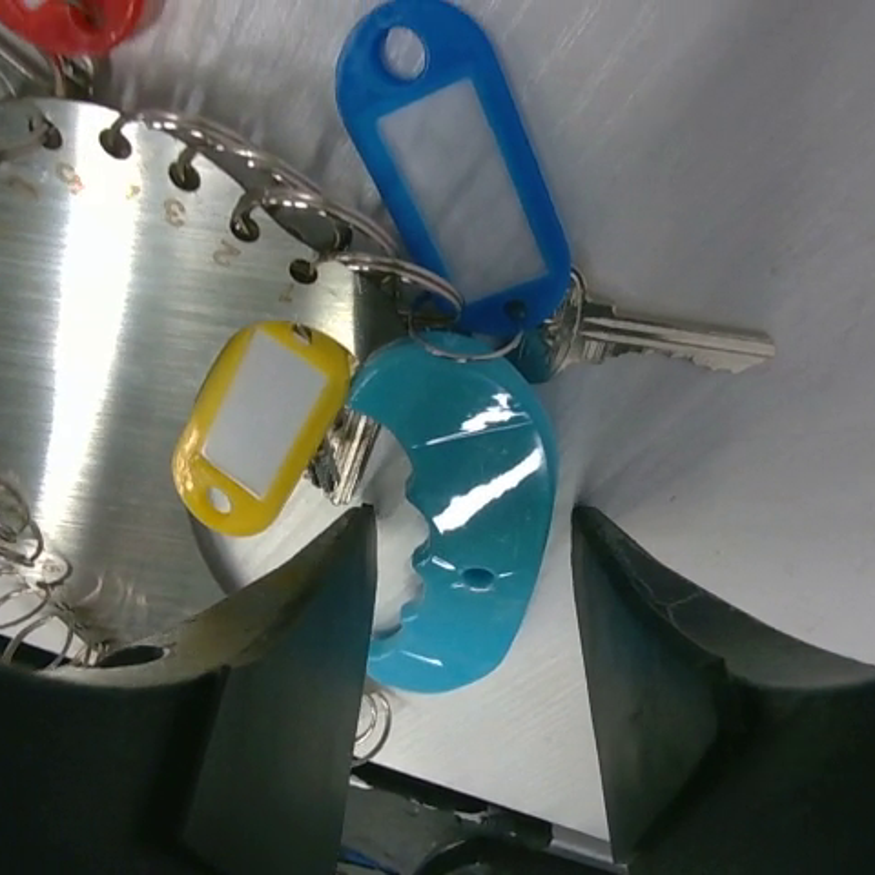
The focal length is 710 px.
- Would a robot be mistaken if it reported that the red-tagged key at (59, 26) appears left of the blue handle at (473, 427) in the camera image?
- No
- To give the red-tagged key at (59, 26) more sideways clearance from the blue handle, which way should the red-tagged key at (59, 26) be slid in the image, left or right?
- Left
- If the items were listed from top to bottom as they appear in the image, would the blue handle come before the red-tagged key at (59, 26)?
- No
